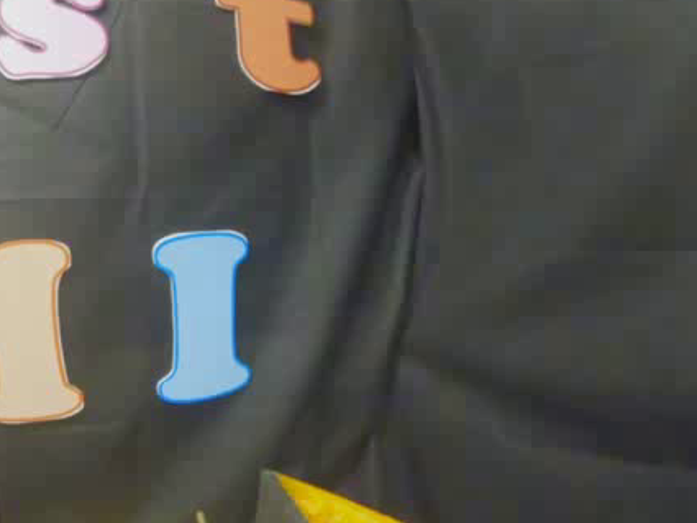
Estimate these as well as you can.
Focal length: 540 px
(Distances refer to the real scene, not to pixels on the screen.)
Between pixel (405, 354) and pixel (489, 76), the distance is six hundred thirty-two millimetres.
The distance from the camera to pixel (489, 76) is nine hundred fifty-nine millimetres.
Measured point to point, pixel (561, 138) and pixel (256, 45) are five hundred eighty-seven millimetres apart.
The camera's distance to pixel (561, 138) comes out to eight hundred forty-nine millimetres.
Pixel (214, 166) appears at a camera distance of eight hundred fifty-one millimetres.
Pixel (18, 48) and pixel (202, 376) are six hundred ninety-seven millimetres apart.
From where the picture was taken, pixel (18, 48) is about six hundred sixty-one millimetres away.
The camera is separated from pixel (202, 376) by eight hundred twenty-two millimetres.
